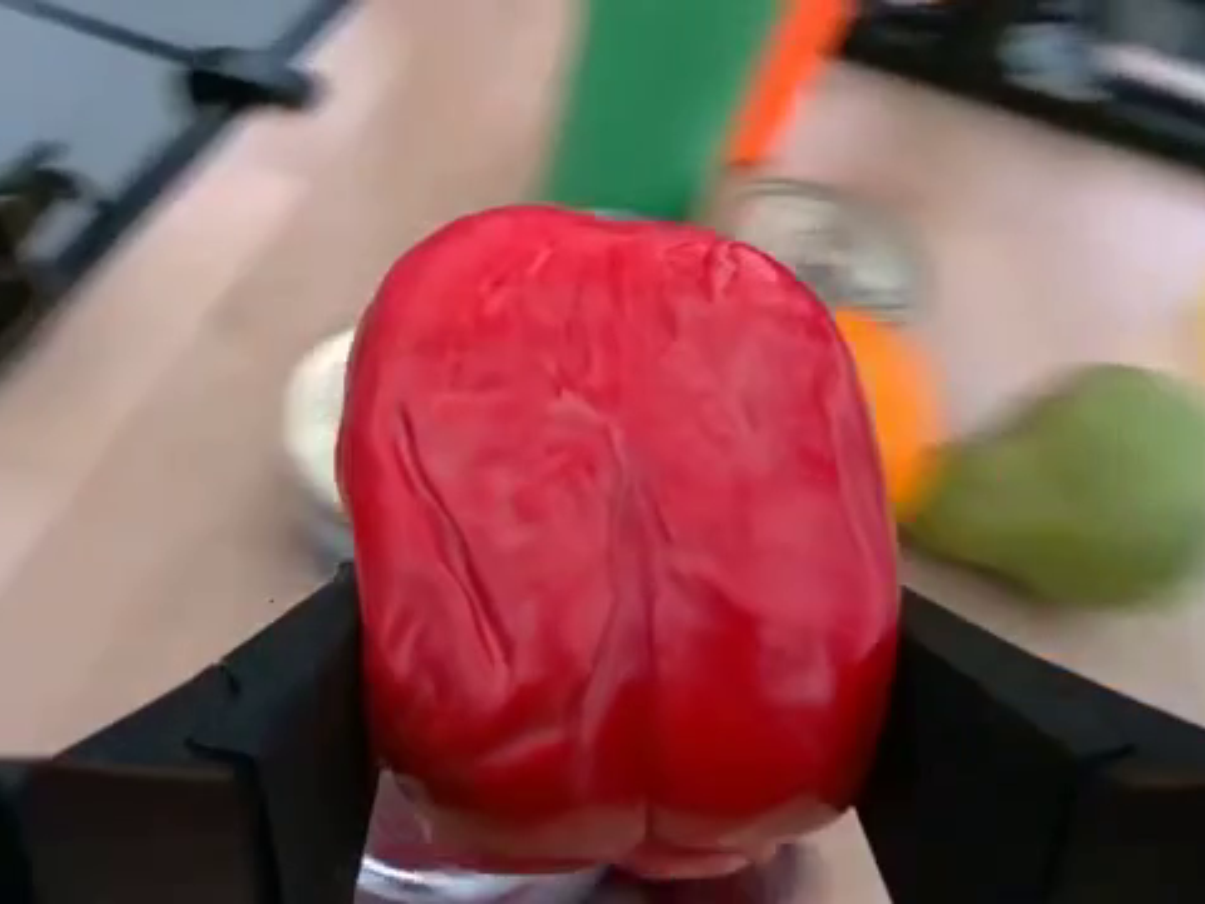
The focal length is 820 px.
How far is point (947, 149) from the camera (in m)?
0.47
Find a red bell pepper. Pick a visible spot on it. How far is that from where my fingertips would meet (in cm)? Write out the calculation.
Where the fingertips would meet: pixel (598, 595), depth: about 10.9 cm
Red bell pepper: pixel (616, 528), depth: about 8.3 cm
Ahead = object depth - fingertip depth = 8.3 - 10.9 = -2.6 cm
Right of the fingertips: about -0.1 cm
Down from the fingertips: about -1.1 cm
Straight-line distance = sqrt(ahead^2 + right^2 + down^2) = sqrt((-2.6)^2 + (-0.1)^2 + (-1.1)^2) = 2.8 cm
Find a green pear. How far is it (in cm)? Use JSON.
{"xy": [1080, 490], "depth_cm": 24.1}
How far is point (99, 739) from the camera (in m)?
0.06
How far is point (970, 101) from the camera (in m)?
0.52
